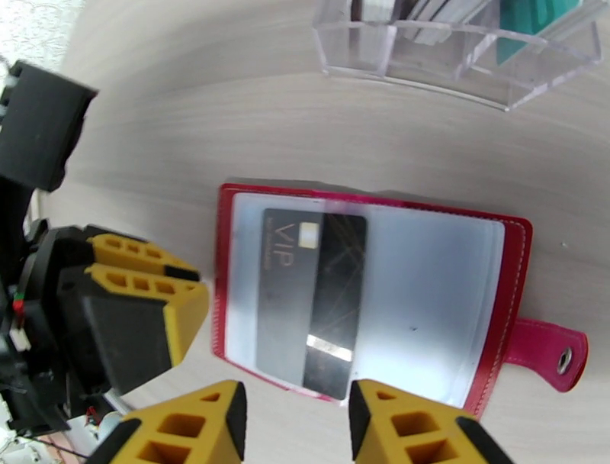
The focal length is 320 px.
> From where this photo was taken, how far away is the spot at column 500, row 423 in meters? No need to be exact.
0.11 m.
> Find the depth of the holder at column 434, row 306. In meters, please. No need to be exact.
0.12 m.
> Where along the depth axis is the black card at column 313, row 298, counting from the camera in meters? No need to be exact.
0.15 m.
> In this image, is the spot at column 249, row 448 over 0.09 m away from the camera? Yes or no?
Yes.
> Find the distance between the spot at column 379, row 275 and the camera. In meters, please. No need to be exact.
0.13 m.
